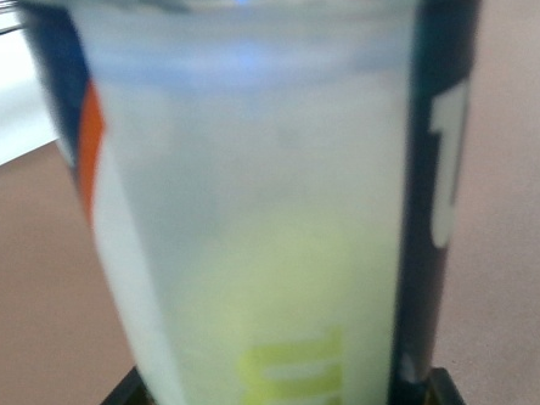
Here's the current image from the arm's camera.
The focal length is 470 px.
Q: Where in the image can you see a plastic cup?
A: column 276, row 301
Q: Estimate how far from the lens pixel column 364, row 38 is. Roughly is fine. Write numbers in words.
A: Seventy-one millimetres.
